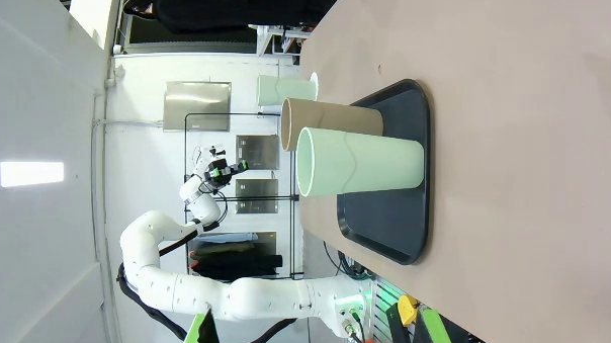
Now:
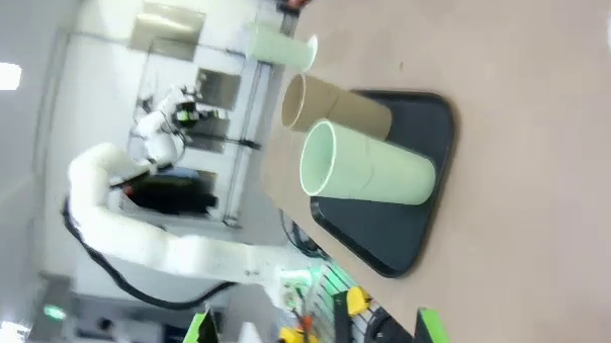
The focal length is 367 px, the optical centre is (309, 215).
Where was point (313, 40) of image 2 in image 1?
[313, 75]
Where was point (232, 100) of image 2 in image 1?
[275, 160]
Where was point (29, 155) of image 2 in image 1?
[90, 245]
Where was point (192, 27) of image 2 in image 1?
[220, 98]
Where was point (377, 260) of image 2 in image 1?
[399, 254]
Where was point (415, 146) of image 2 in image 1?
[404, 134]
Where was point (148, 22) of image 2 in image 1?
[177, 101]
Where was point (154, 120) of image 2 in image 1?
[191, 184]
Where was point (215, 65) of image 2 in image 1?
[252, 129]
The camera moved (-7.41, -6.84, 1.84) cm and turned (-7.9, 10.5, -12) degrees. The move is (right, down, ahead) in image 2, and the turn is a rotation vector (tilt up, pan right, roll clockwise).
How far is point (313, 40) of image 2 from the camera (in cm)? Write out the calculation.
In image 1: (313, 75)
Lens distortion: too large to triangulate
Depth by eye ≈ 88.9 cm
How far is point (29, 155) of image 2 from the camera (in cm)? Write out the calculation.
In image 1: (90, 245)
Lens distortion: too large to triangulate
Depth by eye ≈ 298.1 cm
